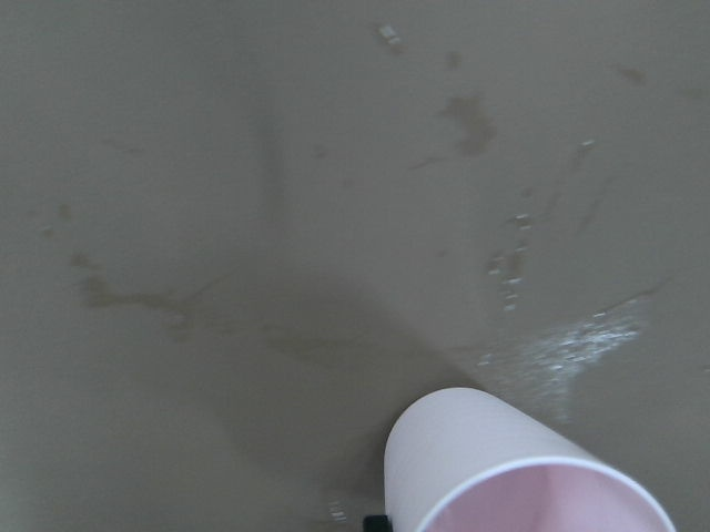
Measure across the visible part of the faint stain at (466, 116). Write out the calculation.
True size ≈ 2.3 cm
Edges: (456, 96), (484, 150)
Apparent size = √((484 - 456)² + (150 - 96)²) = 61 px
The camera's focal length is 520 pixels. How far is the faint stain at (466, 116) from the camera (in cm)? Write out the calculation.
Depth = focal length · true size / apparent size = 520 · 2.3 / 61 = 19.6 cm
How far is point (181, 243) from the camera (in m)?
0.191
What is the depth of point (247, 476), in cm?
20.4
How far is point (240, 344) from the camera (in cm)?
19.7
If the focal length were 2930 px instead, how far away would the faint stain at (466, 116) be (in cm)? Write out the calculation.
Depth = focal length · true size / apparent size = 2930 · 2.3 / 61 = 110.5 cm
